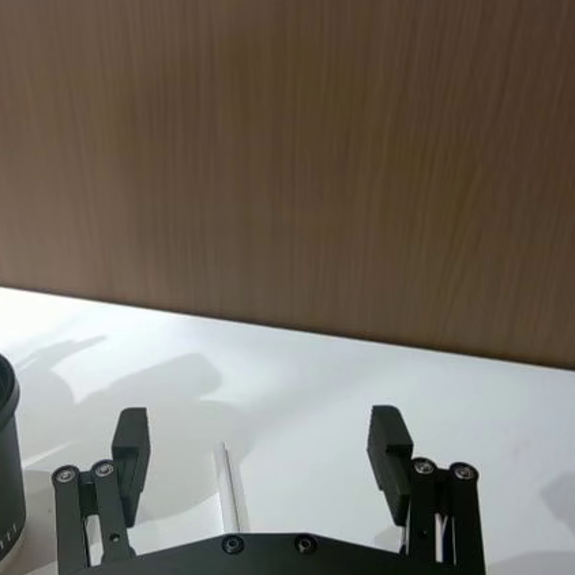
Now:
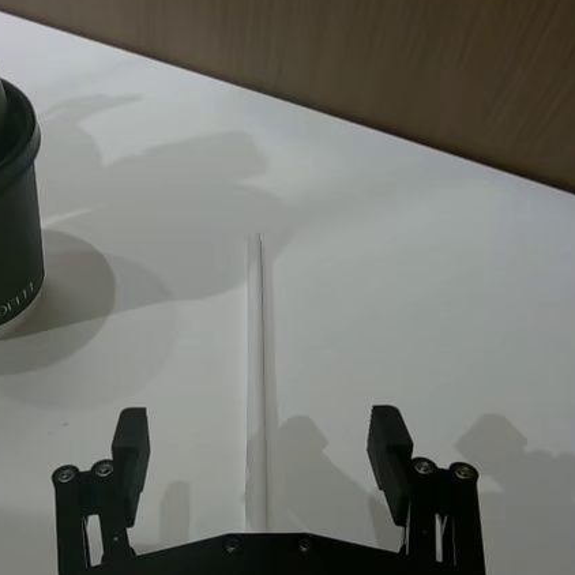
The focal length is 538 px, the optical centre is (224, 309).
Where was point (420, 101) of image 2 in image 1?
[343, 305]
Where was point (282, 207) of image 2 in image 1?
[242, 415]
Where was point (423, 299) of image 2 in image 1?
hidden
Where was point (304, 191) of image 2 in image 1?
[259, 397]
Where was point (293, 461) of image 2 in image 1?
out of view
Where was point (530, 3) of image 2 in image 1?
[404, 224]
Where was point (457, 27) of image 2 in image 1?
[355, 247]
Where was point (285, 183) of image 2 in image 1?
[241, 392]
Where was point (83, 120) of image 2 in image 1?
[55, 365]
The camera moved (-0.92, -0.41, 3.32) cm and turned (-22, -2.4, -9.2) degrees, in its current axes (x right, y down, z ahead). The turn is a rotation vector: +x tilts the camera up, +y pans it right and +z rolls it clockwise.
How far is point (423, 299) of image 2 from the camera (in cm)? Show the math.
Match in image 1: hidden, so can't triangulate
Depth by eye ≈ 29.3 cm
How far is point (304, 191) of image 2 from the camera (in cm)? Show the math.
Match in image 1: (259, 397)
Lens distortion: small
Without the rotation = (259, 397) rotated by (22, 2.4, 9.2) degrees = (284, 195)
Disparity in x = 284 − 304 = -20 px
Pixels from centre = 284 − 224 = 60 px
Depth = (focal length × move right − pixels from centre × move ahead) / disparity = (538 × (-0.92) − 60 × 3.32) / (-20) = (-494.96 − 199.2) / (-20) = -694.16 / (-20) = 34.7 cm
